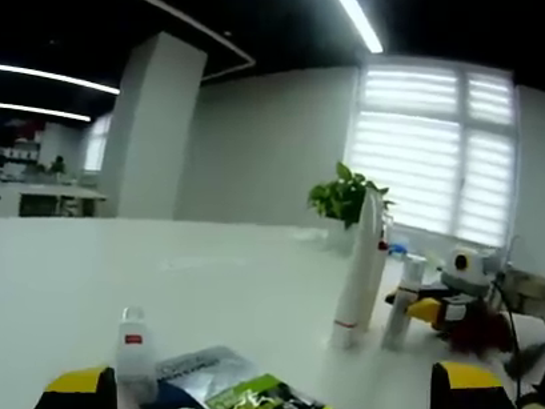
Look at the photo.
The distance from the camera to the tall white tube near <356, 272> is 304 mm.
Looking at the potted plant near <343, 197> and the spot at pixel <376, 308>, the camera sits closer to the spot at pixel <376, 308>.
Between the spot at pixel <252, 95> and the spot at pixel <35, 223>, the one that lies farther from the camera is the spot at pixel <252, 95>.
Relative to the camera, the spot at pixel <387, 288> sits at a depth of 644 mm.
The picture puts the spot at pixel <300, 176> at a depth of 3142 mm.
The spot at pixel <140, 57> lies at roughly 2843 mm from the camera.
